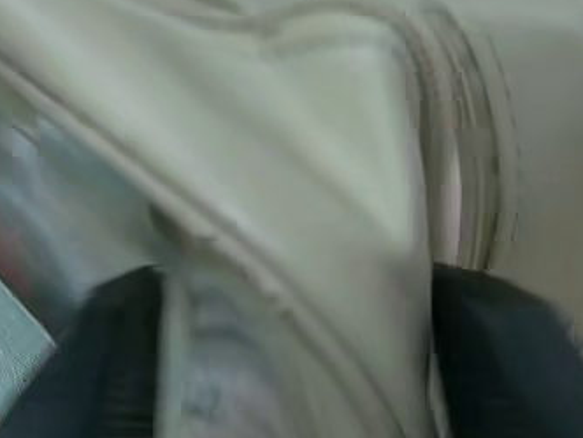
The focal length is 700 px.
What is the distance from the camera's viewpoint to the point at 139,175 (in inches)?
3.57

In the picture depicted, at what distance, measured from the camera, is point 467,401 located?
3.09 inches

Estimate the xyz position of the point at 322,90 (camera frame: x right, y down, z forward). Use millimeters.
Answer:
(4, -17, 93)

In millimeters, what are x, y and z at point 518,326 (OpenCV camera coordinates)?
(24, 11, 77)

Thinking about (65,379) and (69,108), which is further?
(69,108)

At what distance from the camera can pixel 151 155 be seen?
0.089 m

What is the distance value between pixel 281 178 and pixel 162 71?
0.080 feet

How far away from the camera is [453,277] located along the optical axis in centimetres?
8.8

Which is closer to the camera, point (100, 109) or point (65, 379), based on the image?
point (65, 379)

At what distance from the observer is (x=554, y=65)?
0.097 metres

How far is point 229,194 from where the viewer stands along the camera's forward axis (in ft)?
0.275

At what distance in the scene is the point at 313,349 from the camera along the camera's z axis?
0.078 m

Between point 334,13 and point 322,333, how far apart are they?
4.8 centimetres

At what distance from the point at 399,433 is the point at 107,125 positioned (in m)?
0.054

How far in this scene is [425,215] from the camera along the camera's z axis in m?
0.089

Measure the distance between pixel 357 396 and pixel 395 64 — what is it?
42 mm

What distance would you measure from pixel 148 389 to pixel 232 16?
0.060 metres

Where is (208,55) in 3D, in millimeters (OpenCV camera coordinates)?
(-12, -23, 98)

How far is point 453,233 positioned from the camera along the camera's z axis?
0.318 ft

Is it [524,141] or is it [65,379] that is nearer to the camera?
[65,379]
